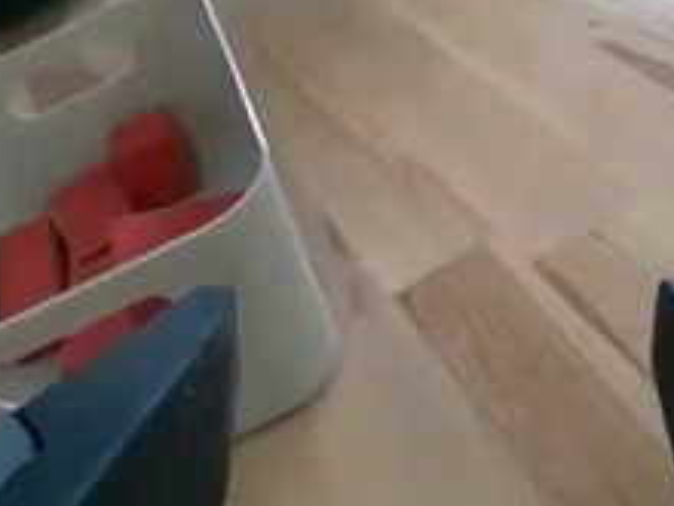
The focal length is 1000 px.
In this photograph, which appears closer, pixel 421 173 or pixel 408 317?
pixel 408 317

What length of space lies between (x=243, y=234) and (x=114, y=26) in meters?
0.194

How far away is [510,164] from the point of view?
14.78 inches

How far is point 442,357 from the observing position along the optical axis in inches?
12.44

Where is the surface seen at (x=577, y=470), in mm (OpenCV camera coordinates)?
(65, 58, 270)

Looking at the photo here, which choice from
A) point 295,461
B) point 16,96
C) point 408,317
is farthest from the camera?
point 16,96

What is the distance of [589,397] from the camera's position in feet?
0.938

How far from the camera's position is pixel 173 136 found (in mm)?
429

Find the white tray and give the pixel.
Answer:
[252, 182]

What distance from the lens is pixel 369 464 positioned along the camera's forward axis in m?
0.297

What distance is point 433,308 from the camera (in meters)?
0.334

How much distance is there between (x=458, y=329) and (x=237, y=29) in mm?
292

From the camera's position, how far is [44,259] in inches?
16.18

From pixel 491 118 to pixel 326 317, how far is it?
0.128 m

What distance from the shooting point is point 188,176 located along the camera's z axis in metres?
0.438

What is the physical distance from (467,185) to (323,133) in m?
0.087

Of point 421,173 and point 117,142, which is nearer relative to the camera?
point 421,173

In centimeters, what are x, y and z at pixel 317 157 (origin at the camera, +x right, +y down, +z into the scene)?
(-0.8, -4.2, 42.7)
